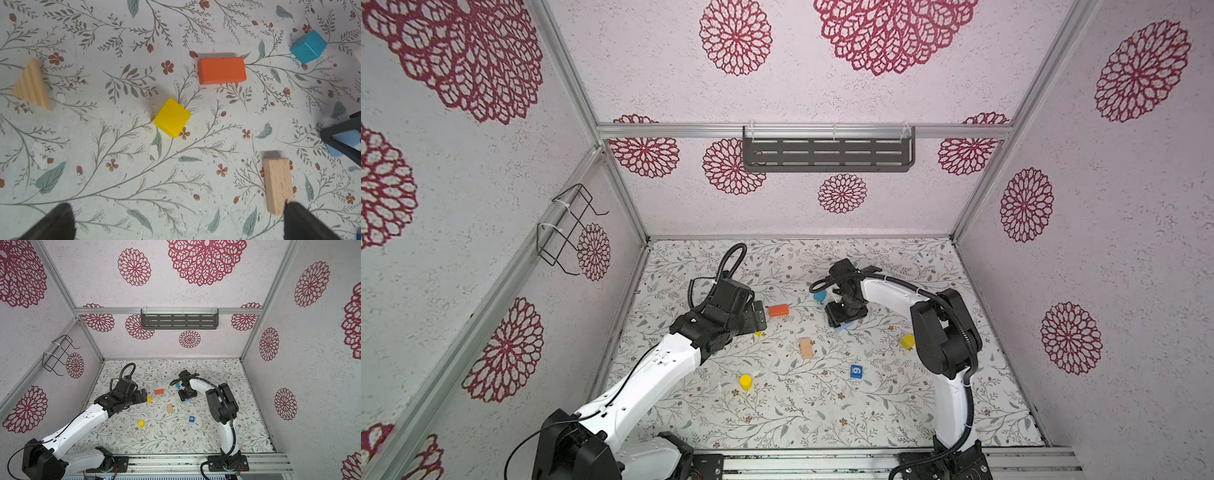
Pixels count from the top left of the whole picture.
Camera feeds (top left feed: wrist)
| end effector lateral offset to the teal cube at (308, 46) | Right: 0.180 meters |
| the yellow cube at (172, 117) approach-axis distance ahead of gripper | 0.141 meters |
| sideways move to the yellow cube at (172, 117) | Left: 0.008 meters |
